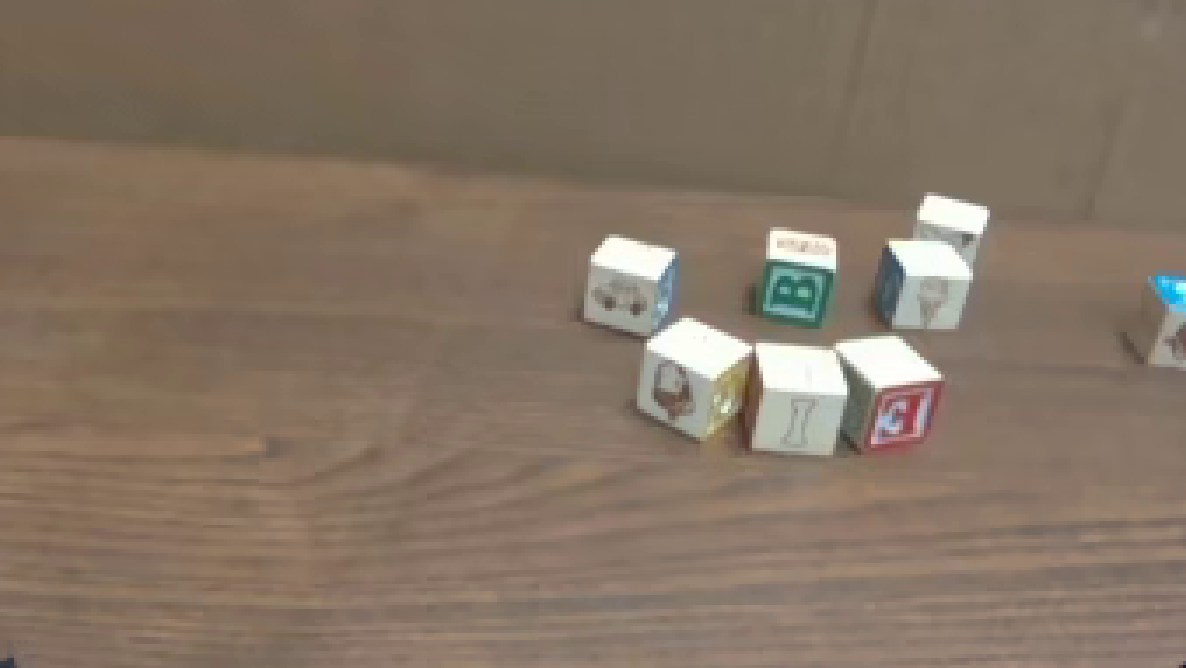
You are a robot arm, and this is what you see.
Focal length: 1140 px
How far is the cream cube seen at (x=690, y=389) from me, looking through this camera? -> 16.0 inches from the camera.
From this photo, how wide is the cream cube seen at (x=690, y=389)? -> Close to 1.5 inches.
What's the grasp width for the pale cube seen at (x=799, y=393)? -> Around 1.3 inches, I'd say.
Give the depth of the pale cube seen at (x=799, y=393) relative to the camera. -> I'd estimate 15.6 inches.
